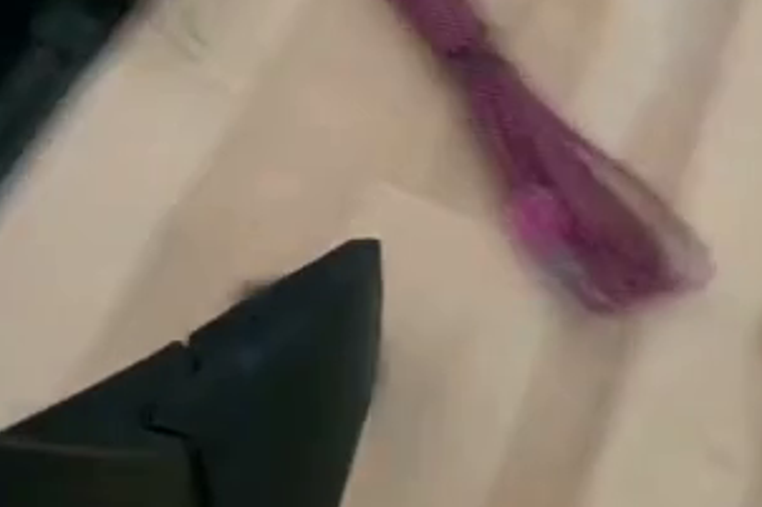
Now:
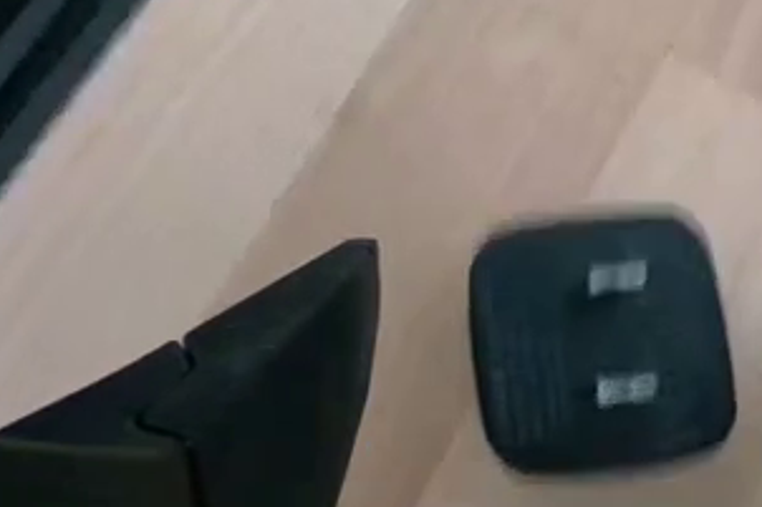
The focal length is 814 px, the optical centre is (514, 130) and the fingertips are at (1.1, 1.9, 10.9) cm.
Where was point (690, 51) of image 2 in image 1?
[384, 174]
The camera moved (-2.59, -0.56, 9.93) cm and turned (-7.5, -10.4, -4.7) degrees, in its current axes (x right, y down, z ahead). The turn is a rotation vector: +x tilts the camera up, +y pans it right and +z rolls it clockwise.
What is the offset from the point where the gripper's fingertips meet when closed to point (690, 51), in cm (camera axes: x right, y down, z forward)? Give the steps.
In image 1: (384, 174)
Lens distortion: small
Without the rotation = (384, 174) rotated by (7.5, 10.4, 4.7) degrees = (534, 63)
Disparity in x = 534 - 690 = -156 px
Pixels from centre = 534 - 514 = 20 px
Depth = (focal length * move right - pixels from centre * move ahead) / disparity = (814 * (-2.59) - 20 * 9.93) / (-156) = (-2108.26 - 198.6) / (-156) = -2306.86 / (-156) = 14.8 cm
Right of the camera = (x - centre x) * depth / focal length = (690 - 514) * 14.8 / 814 = 3.2 cm
Down from the camera = (y - centre y) * depth / focal length = (51 - 130) * 14.8 / 814 = -1.4 cm
Offset = (right, down, depth) - fingertips = (3.2, -1.4, 14.8) - (1.1, 1.9, 10.9) = (2.1, -3.3, 3.9) cm
Between the fingers? no
